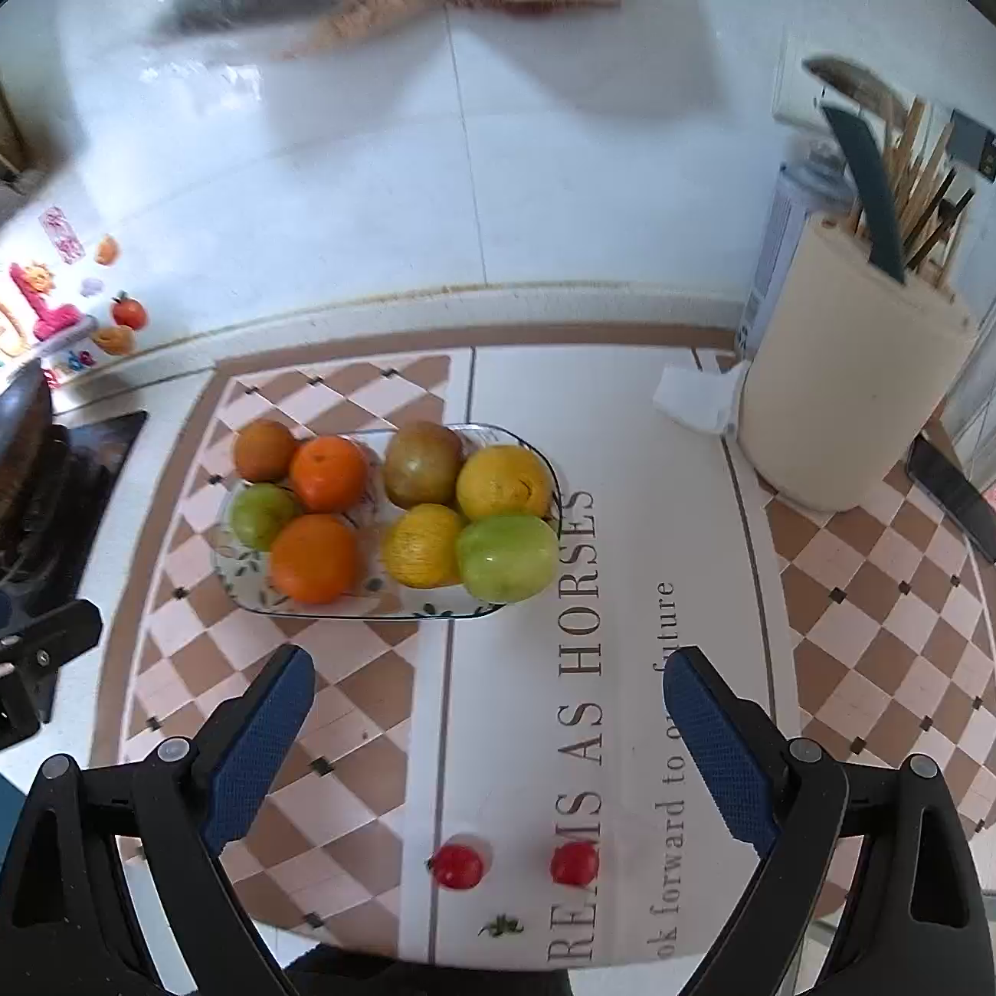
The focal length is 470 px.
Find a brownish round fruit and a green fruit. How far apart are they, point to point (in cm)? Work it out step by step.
Brownish round fruit: at (267, 447), depth ≈ 33.5 cm
Green fruit: at (505, 555), depth ≈ 26.2 cm
Difference in the image plane ≈ 19.5 cm
Depth difference = 33.5 - 26.2 = 7.3 cm
Total distance = √(difference in the image plane² + depth difference²) = √(19.5² + 7.3²) = 20.8 cm
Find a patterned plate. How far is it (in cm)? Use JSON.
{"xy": [241, 568], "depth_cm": 34.2}
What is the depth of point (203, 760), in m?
0.068
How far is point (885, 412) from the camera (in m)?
0.228
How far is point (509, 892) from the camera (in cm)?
22.8
